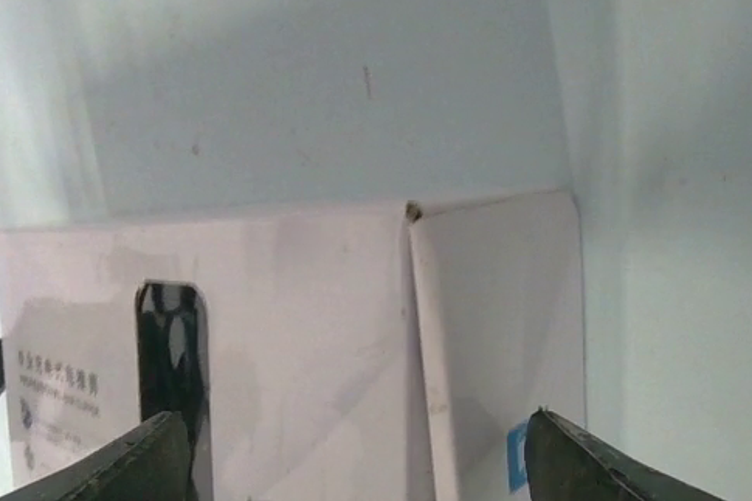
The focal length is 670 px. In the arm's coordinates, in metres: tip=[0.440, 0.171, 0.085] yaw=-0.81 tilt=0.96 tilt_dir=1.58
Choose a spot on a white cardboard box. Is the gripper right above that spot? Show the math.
White cardboard box: pixel (318, 450)
Spot straight below the gripper: (356, 422)
Gap right in the picture ≈ -0.008 m
Gap up in the picture ≈ -0.008 m
Picture right, in the arm's axes = (cos(yaw), sin(yaw)) = (cos(-0.81), sin(-0.81)) = (0.689, -0.724)
Picture up, in the arm's axes = (-sin(yaw), cos(yaw)) = (0.724, 0.689)
Move = gap right × picture right + gap up × picture up = -0.008 × (0.689, -0.724) + (-0.008) × (0.724, 0.689) = (-0.011, 0.000) m
Goal = tip + move = (0.440, 0.171) + (-0.011, 0.000) = (0.429, 0.171) m
Length of the move = √((-0.011)² + 0.000²) = 0.011 m
Lined up (within 0.02 m)? 0.011 < 0.02, so yes
